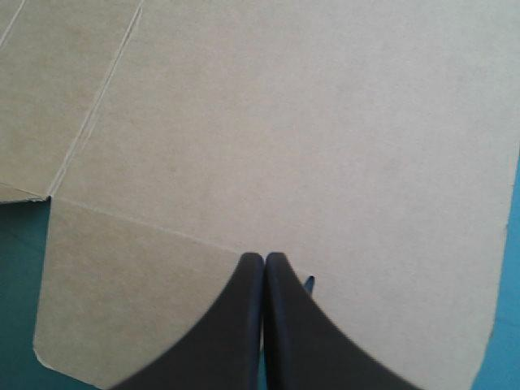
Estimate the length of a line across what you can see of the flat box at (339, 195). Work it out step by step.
Physical size ~ 29.4 cm
Edge pixels: (41, 195), (510, 195)
Apparent size = 510 - 41 = 469 px
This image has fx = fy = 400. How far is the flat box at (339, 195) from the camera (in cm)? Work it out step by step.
Distance from the camera = focal length * physical size / apparent size = 400 * 29.4 / 469 = 25.1 cm
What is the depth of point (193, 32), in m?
0.29
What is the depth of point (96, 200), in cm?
26.2
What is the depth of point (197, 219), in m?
0.25
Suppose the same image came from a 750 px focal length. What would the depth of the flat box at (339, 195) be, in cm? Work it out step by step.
Distance from the camera = focal length * physical size / apparent size = 750 * 29.4 / 469 = 47.0 cm
